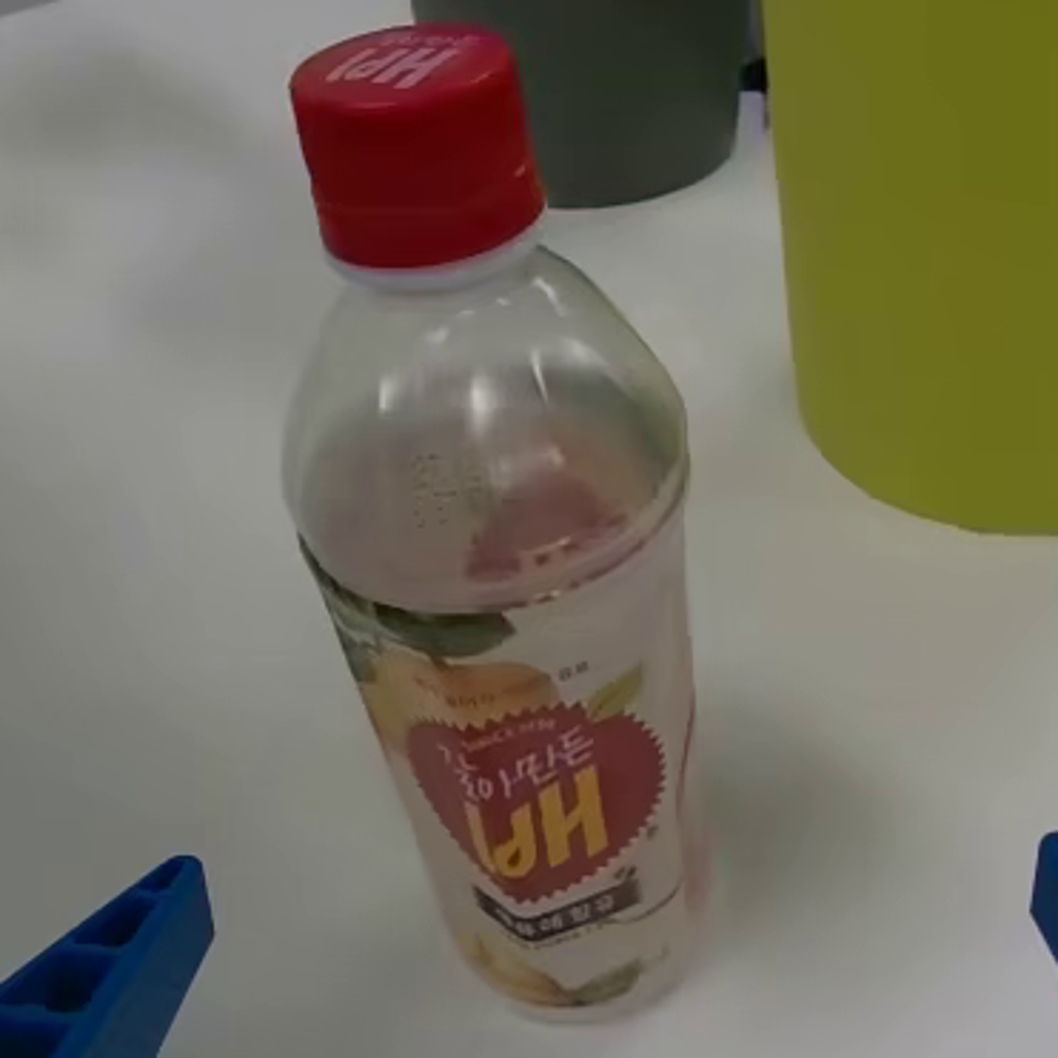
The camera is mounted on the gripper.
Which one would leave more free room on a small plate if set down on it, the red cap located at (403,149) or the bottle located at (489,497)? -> the red cap
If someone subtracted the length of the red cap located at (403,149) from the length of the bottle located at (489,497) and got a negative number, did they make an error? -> yes
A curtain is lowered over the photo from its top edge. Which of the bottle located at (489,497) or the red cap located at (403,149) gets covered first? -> the red cap
